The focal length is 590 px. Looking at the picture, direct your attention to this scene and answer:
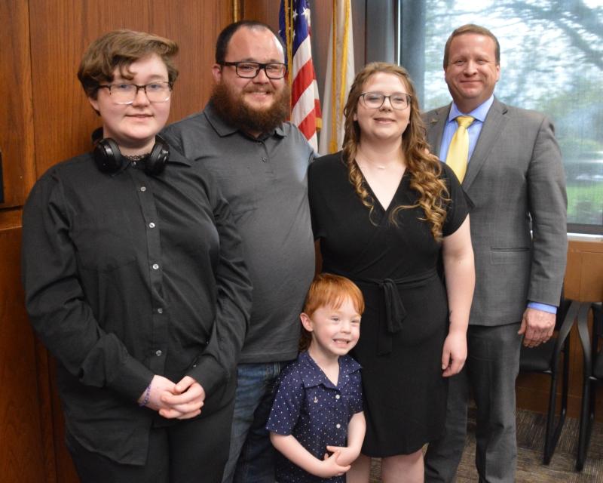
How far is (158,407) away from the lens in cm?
135

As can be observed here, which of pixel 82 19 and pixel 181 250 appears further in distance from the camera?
pixel 82 19

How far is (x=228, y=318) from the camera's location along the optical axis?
4.97ft

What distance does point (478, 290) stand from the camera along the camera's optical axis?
85.8 inches

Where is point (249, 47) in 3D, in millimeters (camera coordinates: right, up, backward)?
(-161, 606, -1839)

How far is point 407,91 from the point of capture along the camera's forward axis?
1.89 meters

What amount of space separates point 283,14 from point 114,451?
238cm

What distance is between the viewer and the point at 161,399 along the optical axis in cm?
134

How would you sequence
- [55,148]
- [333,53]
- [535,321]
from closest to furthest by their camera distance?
[55,148] → [535,321] → [333,53]

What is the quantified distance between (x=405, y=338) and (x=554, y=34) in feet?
8.77

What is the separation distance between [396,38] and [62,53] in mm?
2929

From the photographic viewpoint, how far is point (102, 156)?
1.37 m

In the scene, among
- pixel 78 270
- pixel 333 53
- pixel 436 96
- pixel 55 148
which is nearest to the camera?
pixel 78 270

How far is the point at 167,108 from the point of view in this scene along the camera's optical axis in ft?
4.77

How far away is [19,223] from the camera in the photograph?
5.20 ft

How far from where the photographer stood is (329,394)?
185 centimetres

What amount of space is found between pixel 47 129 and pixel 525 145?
63.0 inches

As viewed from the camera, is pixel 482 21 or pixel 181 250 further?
pixel 482 21

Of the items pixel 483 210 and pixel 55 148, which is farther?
pixel 483 210

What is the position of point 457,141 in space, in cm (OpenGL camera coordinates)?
(59, 37, -221)

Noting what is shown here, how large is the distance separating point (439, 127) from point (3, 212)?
1.59 meters

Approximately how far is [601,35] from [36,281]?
3.52m

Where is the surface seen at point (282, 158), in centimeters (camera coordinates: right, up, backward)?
(-6, 27, -188)
